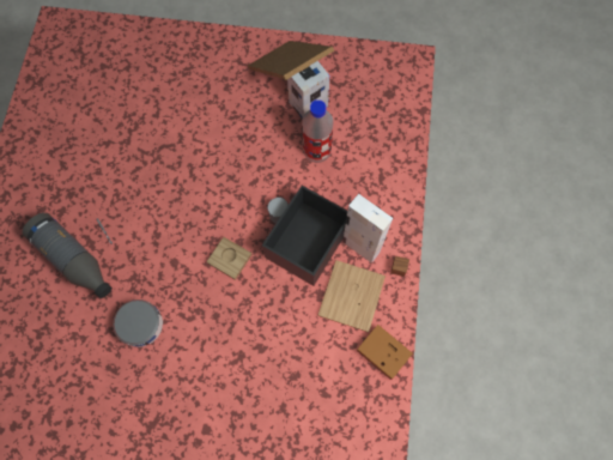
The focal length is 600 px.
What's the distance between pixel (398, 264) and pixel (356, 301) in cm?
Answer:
10.6 centimetres.
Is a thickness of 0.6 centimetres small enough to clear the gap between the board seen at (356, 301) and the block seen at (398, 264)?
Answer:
Yep.
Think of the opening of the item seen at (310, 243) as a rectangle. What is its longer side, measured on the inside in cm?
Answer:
13.2 centimetres.
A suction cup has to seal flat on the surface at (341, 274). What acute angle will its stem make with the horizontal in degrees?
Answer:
90°.
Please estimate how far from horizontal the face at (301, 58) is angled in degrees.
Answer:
44°.
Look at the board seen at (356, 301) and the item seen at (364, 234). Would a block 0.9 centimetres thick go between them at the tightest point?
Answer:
Yep.
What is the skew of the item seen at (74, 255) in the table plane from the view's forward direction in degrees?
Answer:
47°.
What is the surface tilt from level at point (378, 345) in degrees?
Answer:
0°.
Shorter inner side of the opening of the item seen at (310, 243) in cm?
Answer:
10.2 centimetres.
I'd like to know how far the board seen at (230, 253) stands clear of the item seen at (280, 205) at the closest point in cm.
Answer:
7.9 centimetres.
